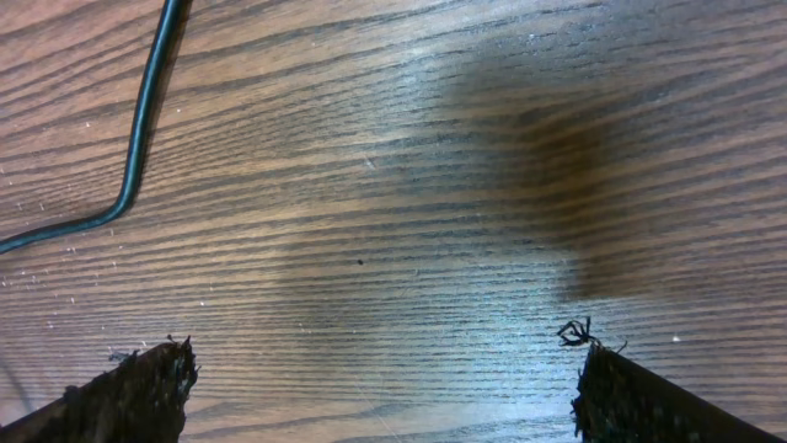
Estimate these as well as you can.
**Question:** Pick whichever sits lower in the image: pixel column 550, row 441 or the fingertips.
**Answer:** pixel column 550, row 441

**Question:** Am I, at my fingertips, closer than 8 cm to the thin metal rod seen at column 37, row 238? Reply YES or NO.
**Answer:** NO

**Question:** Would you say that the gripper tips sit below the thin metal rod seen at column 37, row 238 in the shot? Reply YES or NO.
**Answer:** YES

